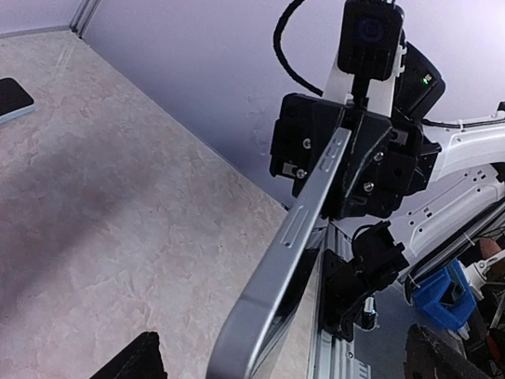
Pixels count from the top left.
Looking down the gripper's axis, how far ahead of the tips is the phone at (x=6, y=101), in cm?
About 27.0 cm.

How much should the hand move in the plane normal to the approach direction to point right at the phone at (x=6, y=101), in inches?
Move the gripper 14.0 in left and 1.9 in up.

